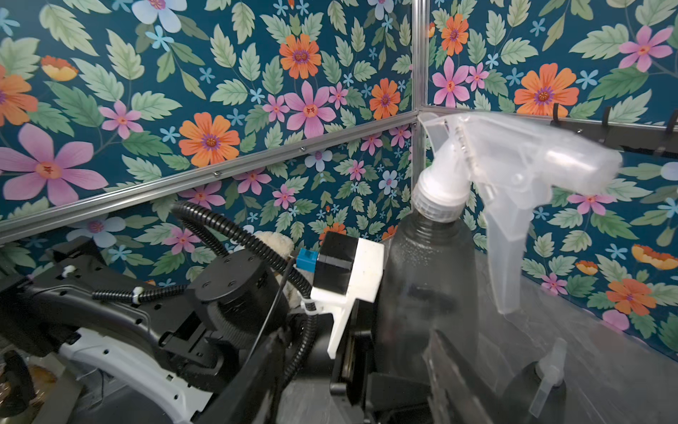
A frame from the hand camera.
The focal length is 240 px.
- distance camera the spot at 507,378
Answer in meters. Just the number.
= 0.474
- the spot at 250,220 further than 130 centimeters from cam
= no
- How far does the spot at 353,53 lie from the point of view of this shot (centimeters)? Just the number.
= 63.9
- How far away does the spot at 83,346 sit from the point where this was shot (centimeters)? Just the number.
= 32.9
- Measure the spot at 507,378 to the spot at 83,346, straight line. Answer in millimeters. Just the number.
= 698
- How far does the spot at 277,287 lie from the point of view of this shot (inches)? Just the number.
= 8.5
